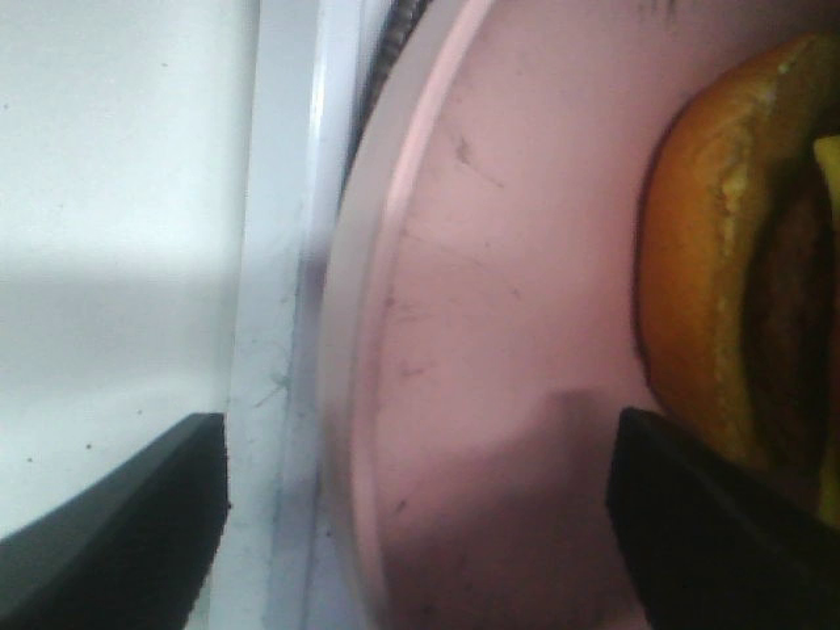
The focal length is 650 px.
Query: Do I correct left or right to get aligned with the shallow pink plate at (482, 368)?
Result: Right
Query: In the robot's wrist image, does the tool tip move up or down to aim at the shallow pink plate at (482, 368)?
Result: Up
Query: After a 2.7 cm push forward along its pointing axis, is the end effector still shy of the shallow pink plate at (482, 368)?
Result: No
